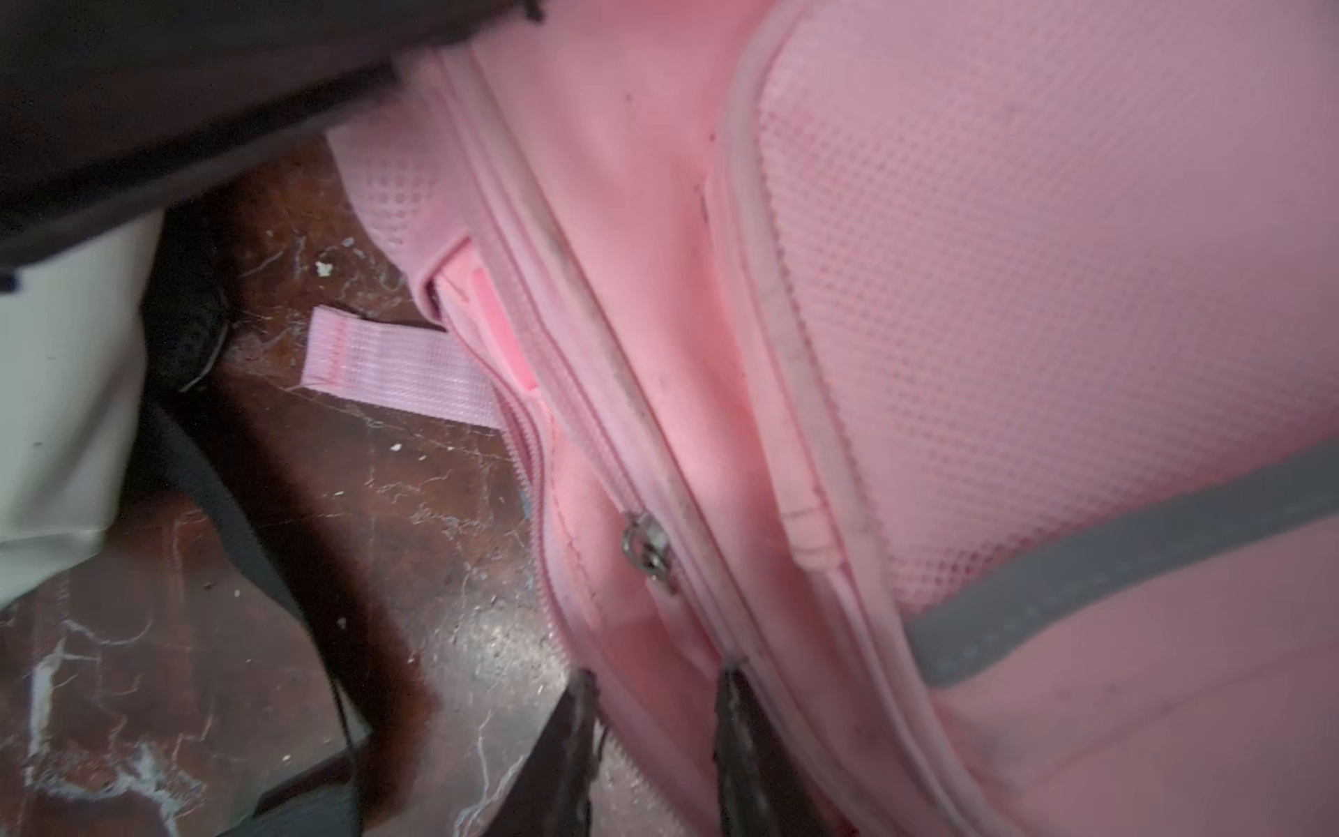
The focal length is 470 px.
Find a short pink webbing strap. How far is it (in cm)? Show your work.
Pixel: (402, 367)
Opposite edges: (398, 408), (414, 327)
Span in pixels = sqrt((414 - 398)^2 + (408 - 327)^2) = 83 px
Real span: about 2.6 cm
Depth = focal length * real span / span in pixels = 470 * 2.6 / 83 = 14.7 cm
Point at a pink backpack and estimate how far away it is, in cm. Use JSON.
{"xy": [881, 286], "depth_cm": 7.8}
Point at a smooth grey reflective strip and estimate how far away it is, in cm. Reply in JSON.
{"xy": [1109, 565], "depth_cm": 7.6}
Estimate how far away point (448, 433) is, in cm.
15.4
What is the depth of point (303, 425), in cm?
16.5
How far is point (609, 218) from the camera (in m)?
0.08
